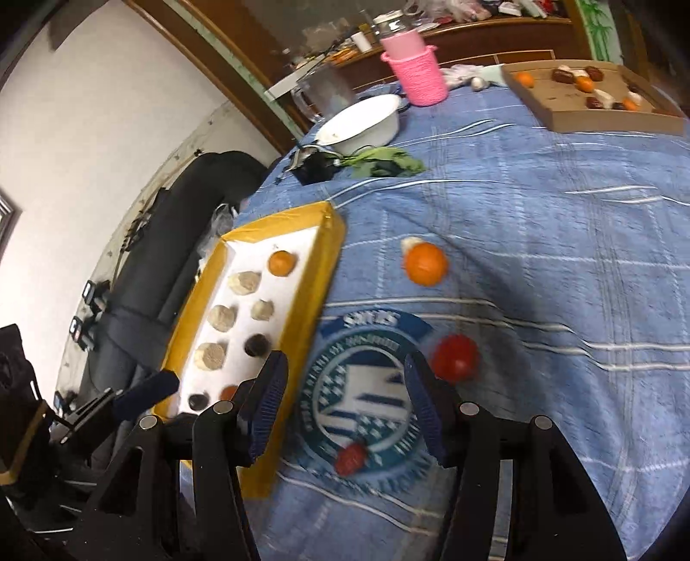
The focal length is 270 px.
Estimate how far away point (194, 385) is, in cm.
31.0
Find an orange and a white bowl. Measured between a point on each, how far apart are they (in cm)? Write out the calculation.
Orange: pixel (425, 262), depth: about 19.2 cm
White bowl: pixel (374, 129), depth: about 31.7 cm
Difference across the image: about 19.9 cm
Depth difference = 31.7 - 19.2 = 12.5 cm
Distance = sqrt(difference across the image^2 + depth difference^2) = sqrt(19.9^2 + 12.5^2) = 23.5 cm
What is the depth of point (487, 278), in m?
0.177
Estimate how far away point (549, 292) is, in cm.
14.9
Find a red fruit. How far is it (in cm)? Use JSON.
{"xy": [456, 355], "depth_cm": 15.0}
